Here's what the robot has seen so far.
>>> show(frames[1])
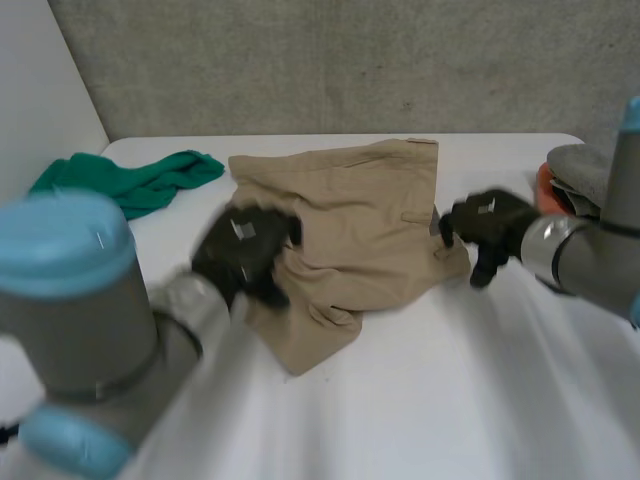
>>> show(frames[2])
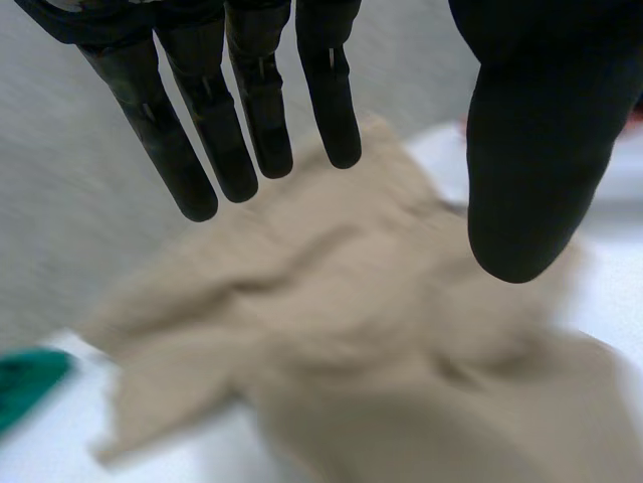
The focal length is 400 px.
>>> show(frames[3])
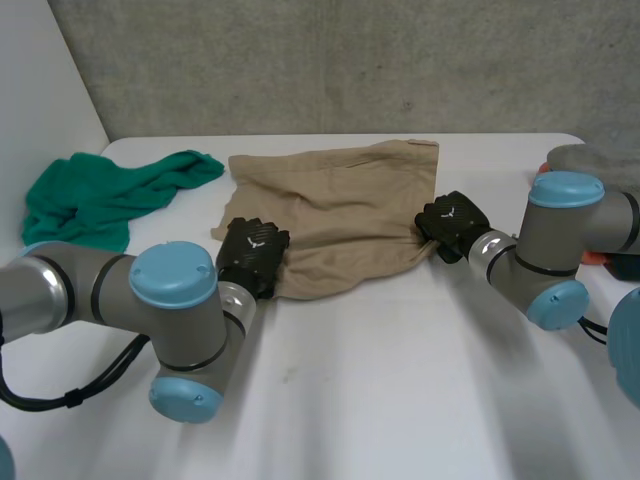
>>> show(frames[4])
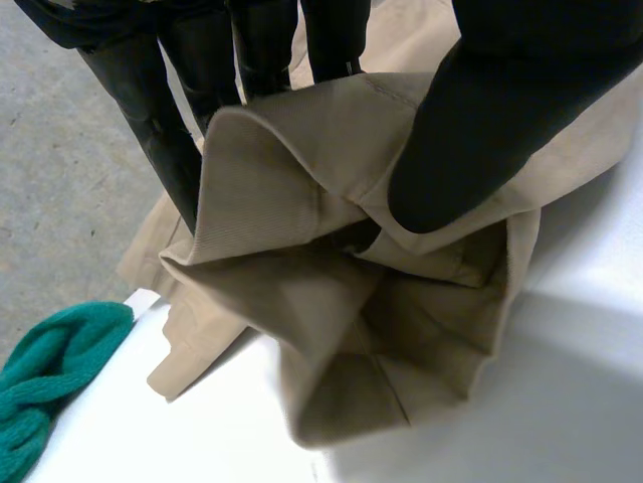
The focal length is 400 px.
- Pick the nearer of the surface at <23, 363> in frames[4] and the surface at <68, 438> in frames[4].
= surface at <68, 438> in frames[4]
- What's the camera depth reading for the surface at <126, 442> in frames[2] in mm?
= 310
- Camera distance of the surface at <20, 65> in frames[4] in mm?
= 492
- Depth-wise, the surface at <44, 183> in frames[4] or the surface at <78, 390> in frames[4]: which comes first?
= surface at <78, 390> in frames[4]
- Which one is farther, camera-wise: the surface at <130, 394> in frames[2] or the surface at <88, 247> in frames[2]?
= surface at <88, 247> in frames[2]
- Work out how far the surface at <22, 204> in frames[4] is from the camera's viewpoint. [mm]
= 512
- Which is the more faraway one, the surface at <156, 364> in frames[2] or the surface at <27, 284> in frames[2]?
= surface at <27, 284> in frames[2]
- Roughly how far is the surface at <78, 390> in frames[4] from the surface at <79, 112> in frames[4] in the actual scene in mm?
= 374
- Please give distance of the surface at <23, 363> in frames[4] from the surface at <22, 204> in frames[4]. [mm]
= 259
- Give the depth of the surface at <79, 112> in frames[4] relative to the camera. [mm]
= 525
